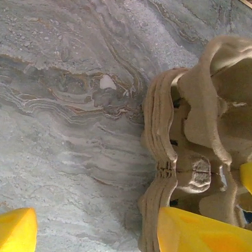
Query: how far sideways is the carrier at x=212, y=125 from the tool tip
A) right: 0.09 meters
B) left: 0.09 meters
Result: A) right: 0.09 meters
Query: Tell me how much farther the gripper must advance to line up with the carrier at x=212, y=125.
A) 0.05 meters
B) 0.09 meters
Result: B) 0.09 meters
